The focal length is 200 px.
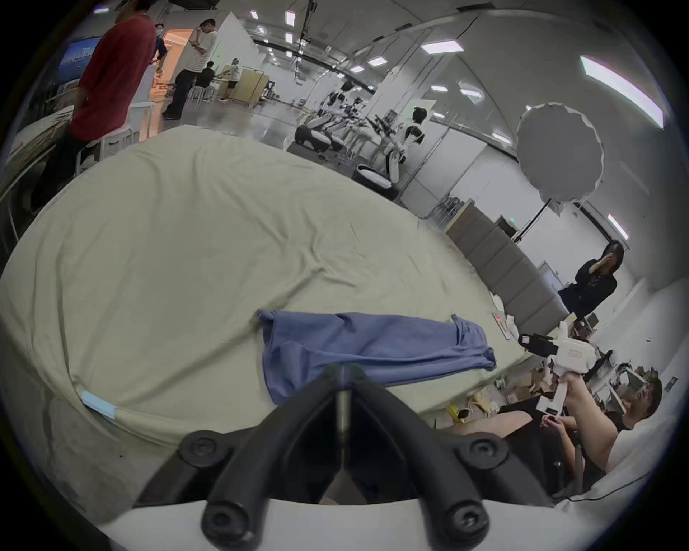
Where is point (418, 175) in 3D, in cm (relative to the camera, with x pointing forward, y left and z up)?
(337.0, -137.6, 188.3)

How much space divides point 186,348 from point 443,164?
3789mm

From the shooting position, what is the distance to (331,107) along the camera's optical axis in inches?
113.46

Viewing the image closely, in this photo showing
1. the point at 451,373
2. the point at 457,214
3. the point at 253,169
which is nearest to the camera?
the point at 451,373

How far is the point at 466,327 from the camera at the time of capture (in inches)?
20.18

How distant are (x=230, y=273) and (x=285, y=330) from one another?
12.7 centimetres

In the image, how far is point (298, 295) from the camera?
0.330 metres

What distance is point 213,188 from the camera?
0.404 metres

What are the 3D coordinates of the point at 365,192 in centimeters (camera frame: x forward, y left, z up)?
(107.1, -11.7, 46.8)

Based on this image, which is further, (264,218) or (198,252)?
(264,218)

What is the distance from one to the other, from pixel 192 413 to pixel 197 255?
0.233 meters

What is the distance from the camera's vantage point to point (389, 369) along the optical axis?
312 mm

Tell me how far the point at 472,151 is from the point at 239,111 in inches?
224.11

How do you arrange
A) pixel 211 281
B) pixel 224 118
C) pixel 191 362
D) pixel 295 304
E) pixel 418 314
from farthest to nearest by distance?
pixel 224 118, pixel 418 314, pixel 295 304, pixel 211 281, pixel 191 362

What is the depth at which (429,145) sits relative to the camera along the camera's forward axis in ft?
10.357

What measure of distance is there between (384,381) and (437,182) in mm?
3477

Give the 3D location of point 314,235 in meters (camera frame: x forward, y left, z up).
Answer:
(0.484, 0.074, 0.100)

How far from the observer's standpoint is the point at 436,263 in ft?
2.842

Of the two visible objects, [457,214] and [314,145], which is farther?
[314,145]

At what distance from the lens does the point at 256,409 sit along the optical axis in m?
0.181

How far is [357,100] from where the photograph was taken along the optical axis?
3.799 metres

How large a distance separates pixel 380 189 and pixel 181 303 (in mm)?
2864

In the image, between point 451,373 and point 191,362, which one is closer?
point 191,362
